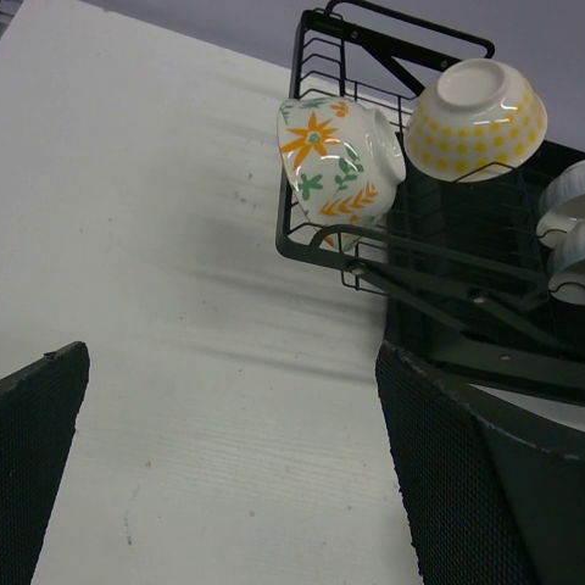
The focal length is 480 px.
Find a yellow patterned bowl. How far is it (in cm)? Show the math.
Location: (479, 121)
Endpoints: (432, 84), (514, 166)
Span in the image = √((514 − 432)² + (166 − 84)²) = 116 px
Real span ≈ 9.9 cm
Distance = focal length × real span ÷ span in the image = 480 × 9.9 ÷ 116 = 41.0 cm
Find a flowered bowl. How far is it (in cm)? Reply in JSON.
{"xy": [344, 163], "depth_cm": 30.4}
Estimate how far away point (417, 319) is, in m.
0.439
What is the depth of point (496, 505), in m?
0.079
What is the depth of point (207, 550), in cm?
36.4
